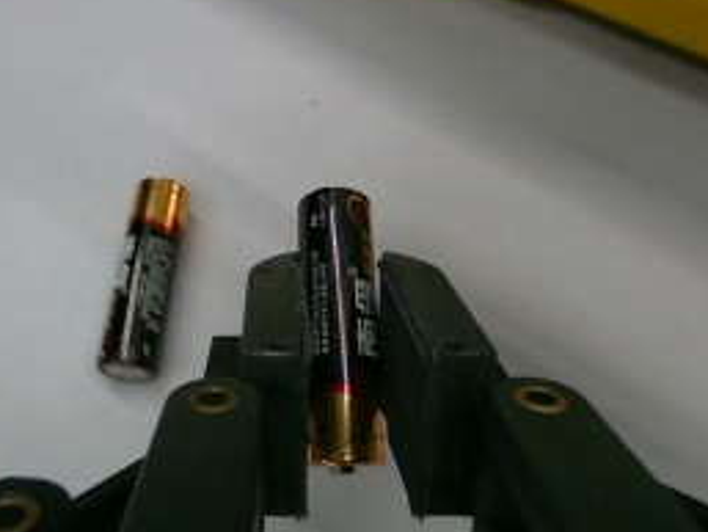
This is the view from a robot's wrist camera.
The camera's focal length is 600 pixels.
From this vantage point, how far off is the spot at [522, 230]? Approx. 15.8 centimeters.
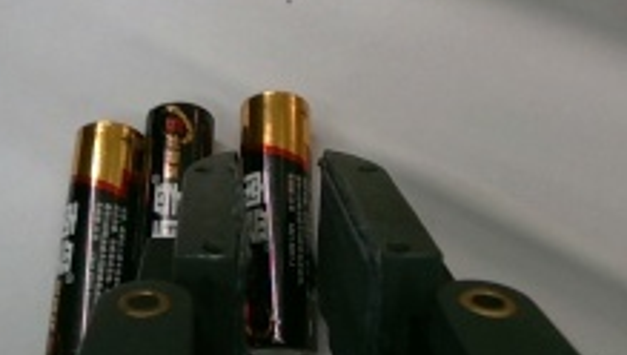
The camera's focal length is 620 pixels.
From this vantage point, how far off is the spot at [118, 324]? Approx. 6.2 centimeters.
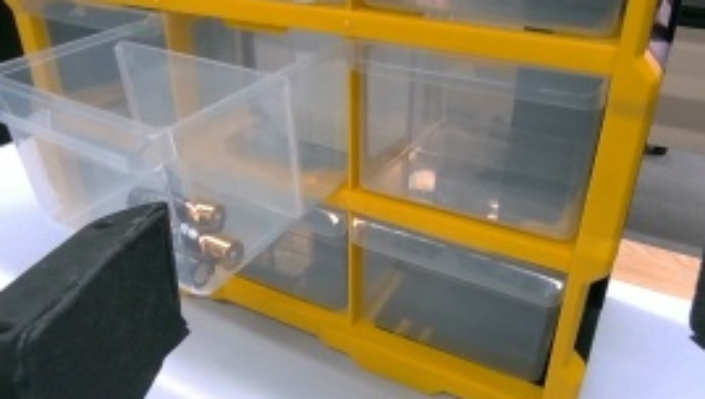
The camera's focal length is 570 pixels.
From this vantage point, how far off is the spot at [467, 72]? Approx. 24.9 centimeters.
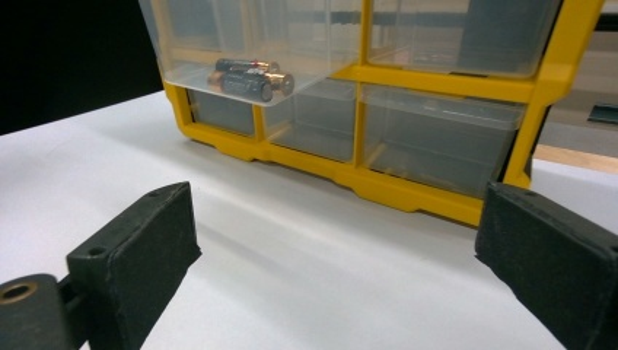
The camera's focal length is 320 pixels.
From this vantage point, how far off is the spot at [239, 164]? Approx. 36.7 centimeters.
